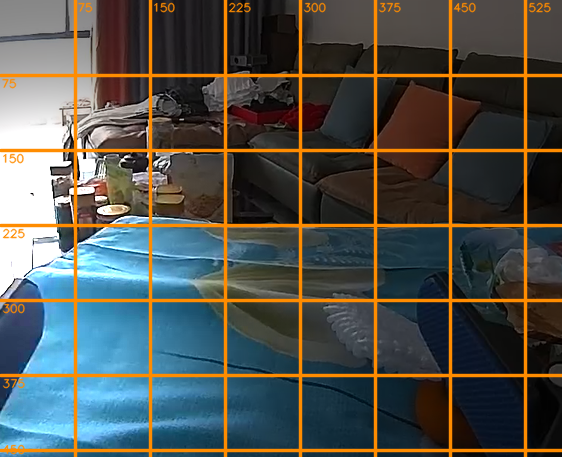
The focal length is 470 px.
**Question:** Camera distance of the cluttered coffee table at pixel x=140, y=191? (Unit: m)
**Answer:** ~1.12m

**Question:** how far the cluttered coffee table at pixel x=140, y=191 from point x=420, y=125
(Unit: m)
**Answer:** ~1.18m

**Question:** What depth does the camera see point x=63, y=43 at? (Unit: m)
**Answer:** ~3.19m

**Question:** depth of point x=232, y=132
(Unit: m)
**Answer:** ~2.26m

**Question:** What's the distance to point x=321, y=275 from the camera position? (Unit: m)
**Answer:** ~0.37m

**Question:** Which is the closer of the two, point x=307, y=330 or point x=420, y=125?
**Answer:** point x=307, y=330

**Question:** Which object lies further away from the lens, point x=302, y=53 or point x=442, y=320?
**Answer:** point x=302, y=53

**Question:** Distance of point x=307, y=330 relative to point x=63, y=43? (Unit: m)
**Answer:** ~3.69m

